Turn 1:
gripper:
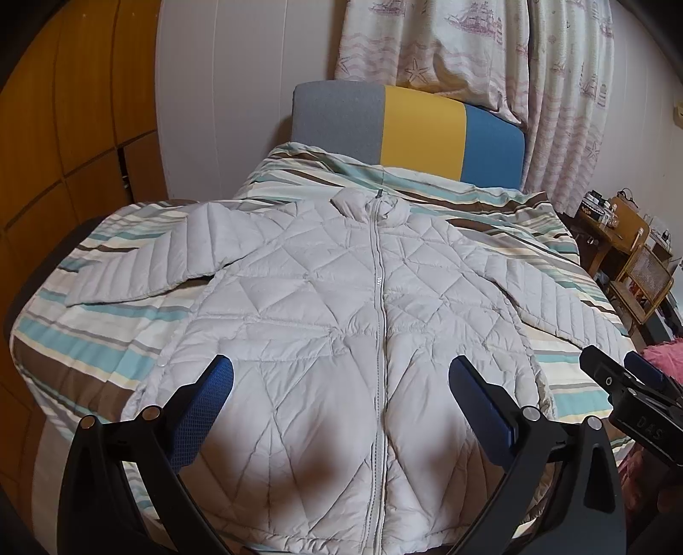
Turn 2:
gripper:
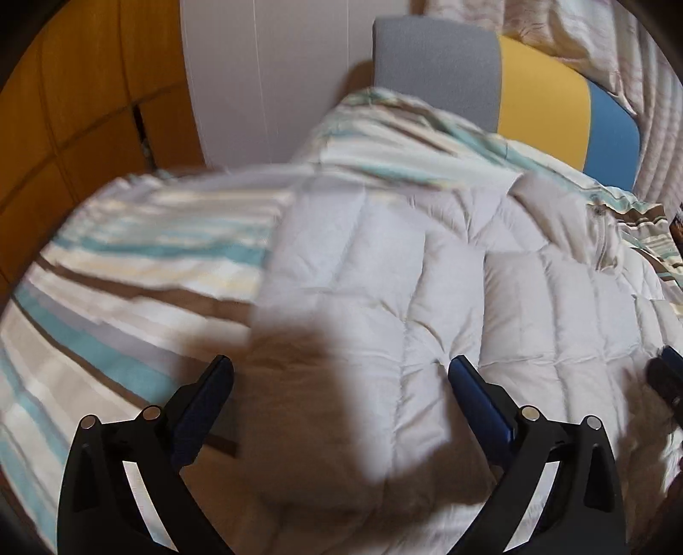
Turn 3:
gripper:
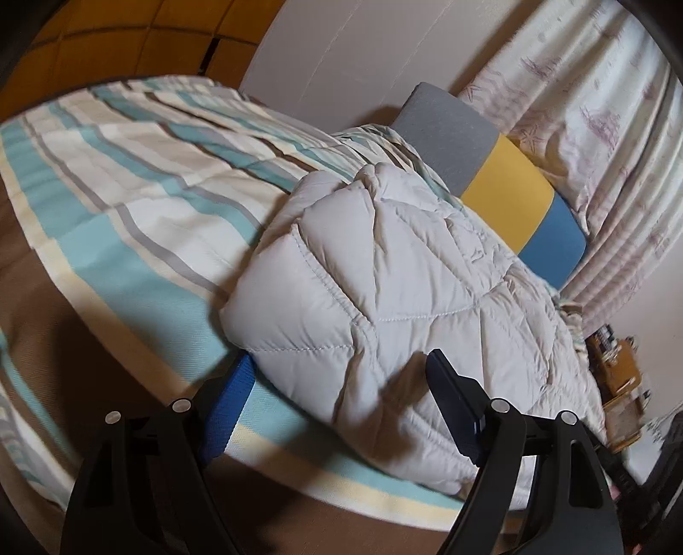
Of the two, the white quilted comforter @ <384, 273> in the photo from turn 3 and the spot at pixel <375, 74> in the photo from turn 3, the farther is the spot at pixel <375, 74> in the photo from turn 3.
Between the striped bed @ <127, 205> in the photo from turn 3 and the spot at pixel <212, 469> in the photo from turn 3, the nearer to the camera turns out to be the spot at pixel <212, 469> in the photo from turn 3.
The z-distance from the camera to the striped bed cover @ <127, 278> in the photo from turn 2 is 19 cm.
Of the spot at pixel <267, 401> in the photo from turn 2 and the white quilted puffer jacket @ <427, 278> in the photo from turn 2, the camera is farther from the white quilted puffer jacket @ <427, 278> in the photo from turn 2.
